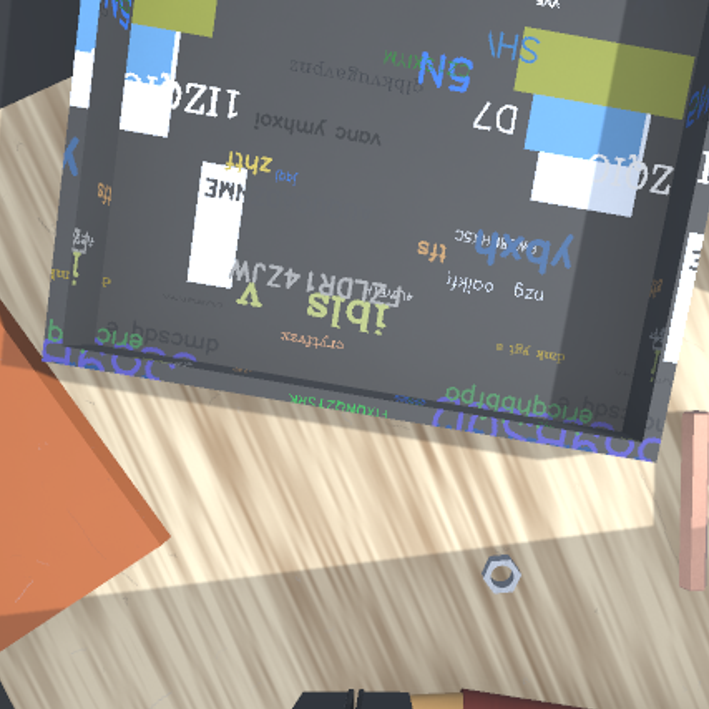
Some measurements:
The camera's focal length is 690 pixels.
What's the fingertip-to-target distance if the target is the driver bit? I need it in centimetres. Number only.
13
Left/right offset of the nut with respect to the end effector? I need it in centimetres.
right 3
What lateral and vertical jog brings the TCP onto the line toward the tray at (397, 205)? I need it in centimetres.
right 0, then up 9
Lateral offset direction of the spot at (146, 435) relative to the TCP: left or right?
left
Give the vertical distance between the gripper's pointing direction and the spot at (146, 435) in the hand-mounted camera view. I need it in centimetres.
up 2
